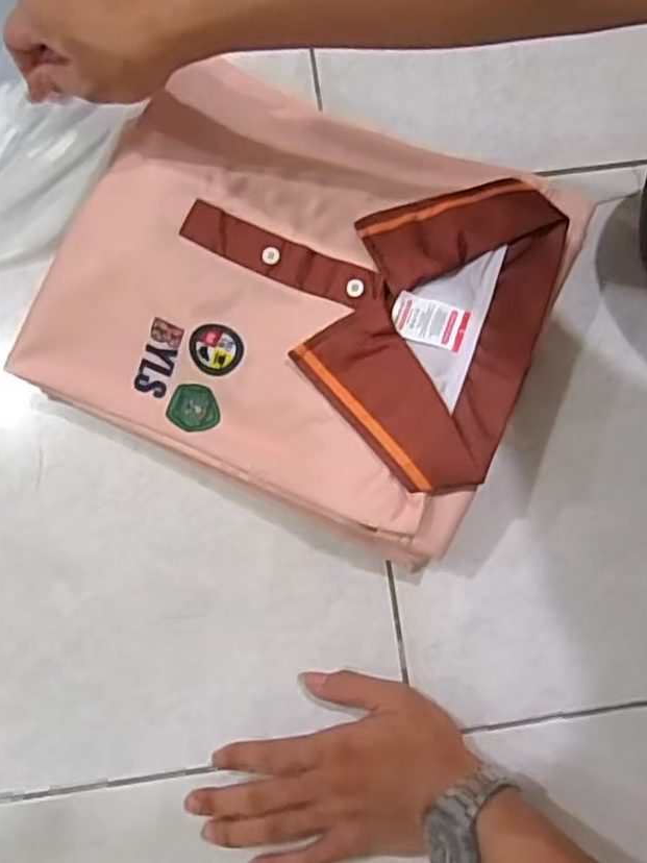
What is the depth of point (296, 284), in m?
0.477
